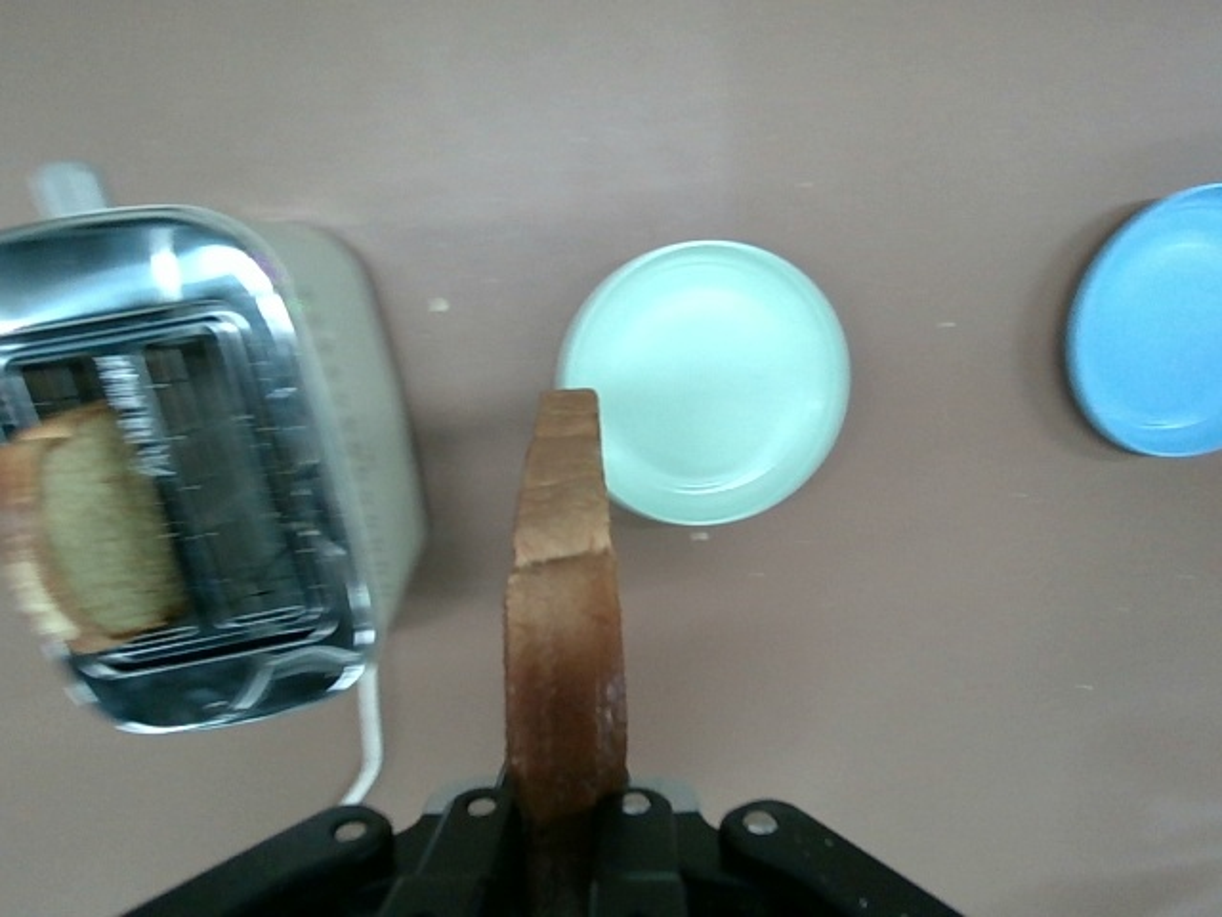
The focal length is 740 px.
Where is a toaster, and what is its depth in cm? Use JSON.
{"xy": [231, 339], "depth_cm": 32.3}
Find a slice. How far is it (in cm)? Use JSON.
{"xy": [86, 554], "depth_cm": 31.8}
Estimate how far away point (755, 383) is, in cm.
53.3
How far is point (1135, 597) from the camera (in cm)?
62.0
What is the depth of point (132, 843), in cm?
58.8
